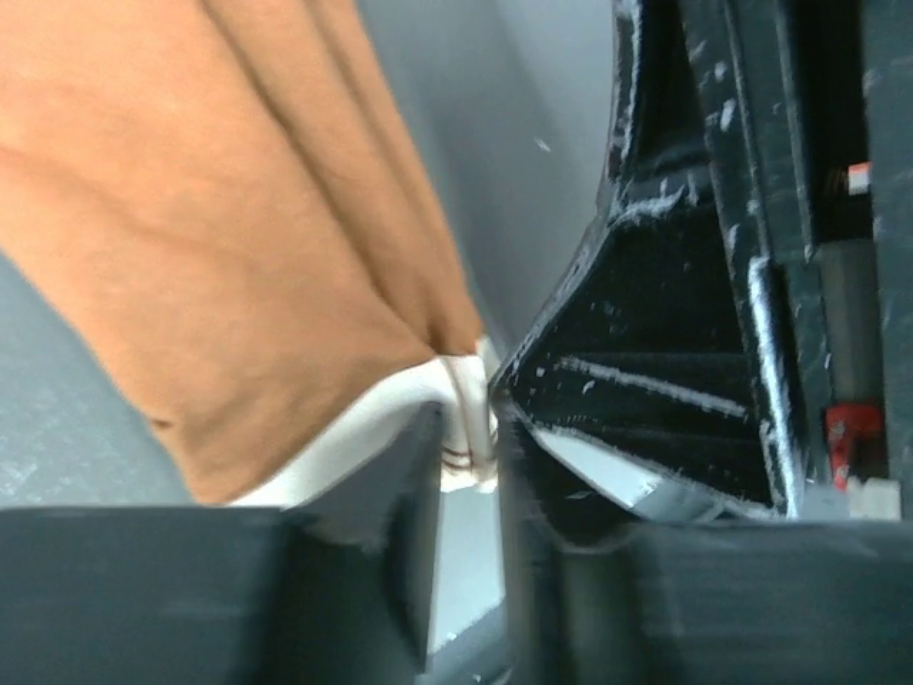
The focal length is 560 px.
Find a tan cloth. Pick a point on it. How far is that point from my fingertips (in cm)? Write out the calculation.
Where the fingertips would meet: pixel (467, 415), depth ≈ 14.9 cm
Tan cloth: pixel (220, 206), depth ≈ 12.5 cm
Forward = object depth − fingertip depth = 12.5 − 14.9 = -2.4 cm
Right of the fingertips ≈ -5.6 cm
Down from the fingertips ≈ -5.0 cm
Total distance = √(forward² + right² + down²) = √((-2.4)² + (-5.6)² + (-5.0)²) = 7.9 cm
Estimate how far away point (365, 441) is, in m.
0.138
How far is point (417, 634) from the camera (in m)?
0.076
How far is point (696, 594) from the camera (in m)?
0.031
